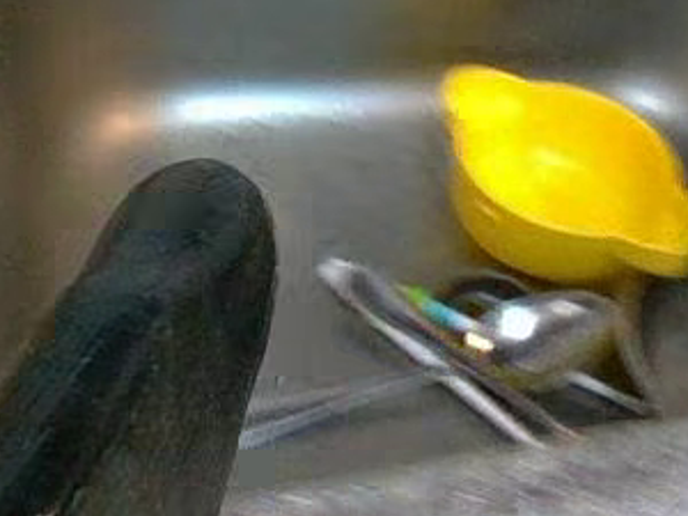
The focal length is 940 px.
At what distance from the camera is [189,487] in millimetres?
83

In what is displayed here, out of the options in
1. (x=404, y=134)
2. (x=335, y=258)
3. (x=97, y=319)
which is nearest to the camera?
(x=97, y=319)

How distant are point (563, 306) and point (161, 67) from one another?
0.677ft

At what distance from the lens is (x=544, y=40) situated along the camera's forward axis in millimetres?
474

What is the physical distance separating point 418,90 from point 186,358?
1.350 ft

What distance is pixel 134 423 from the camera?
0.070 meters

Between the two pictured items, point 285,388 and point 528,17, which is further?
point 528,17

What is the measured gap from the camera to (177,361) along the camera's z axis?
7.8 centimetres

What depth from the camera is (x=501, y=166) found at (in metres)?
0.421

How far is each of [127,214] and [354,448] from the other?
277 millimetres

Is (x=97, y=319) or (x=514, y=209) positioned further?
(x=514, y=209)

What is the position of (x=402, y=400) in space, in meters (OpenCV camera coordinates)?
(0.024, 0.057, 0.375)

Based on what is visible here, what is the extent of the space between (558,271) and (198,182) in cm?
31.8

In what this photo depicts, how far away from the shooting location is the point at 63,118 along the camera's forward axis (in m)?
0.388

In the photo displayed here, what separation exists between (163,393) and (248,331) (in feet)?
0.072

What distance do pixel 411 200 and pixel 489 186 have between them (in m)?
0.046

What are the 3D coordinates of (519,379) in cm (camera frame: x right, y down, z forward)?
(7.1, 4.9, 36.9)

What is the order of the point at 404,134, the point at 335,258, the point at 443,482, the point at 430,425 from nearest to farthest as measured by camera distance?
the point at 443,482, the point at 430,425, the point at 335,258, the point at 404,134

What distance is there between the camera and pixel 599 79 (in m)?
0.494

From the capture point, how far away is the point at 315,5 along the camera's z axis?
1.422 feet

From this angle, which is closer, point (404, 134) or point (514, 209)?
point (514, 209)

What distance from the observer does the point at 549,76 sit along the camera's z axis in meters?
0.490

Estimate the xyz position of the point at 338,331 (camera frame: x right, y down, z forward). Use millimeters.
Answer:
(-1, 30, 392)
